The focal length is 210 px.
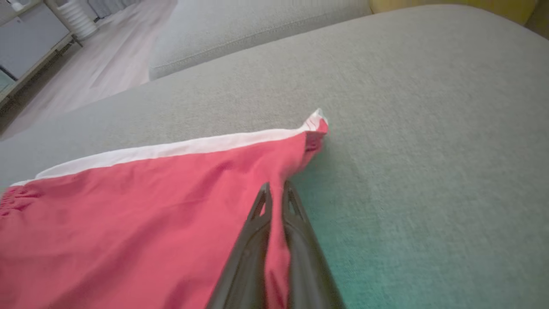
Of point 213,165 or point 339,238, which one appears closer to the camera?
point 339,238

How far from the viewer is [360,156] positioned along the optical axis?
16.5cm

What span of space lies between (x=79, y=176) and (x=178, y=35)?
1.503 ft

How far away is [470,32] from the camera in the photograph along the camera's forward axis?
230 mm

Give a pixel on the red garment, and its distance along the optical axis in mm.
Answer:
[149,201], 167 mm

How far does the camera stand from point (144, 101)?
0.967ft

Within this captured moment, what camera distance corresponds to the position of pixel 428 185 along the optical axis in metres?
0.14

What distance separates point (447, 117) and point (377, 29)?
6.82 inches

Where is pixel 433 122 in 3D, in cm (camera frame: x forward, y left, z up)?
(16.7, -12.8, 3.9)

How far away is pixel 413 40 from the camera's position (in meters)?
0.24

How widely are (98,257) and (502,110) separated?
1.070ft

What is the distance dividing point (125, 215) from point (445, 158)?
9.68 inches

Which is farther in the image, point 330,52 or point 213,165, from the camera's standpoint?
point 330,52

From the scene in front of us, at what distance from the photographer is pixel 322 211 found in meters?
0.15

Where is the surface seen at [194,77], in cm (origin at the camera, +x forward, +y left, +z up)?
(30.5, 11.7, 13.8)

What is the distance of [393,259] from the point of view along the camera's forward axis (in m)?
0.13

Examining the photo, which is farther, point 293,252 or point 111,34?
point 111,34

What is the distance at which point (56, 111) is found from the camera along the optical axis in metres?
1.40
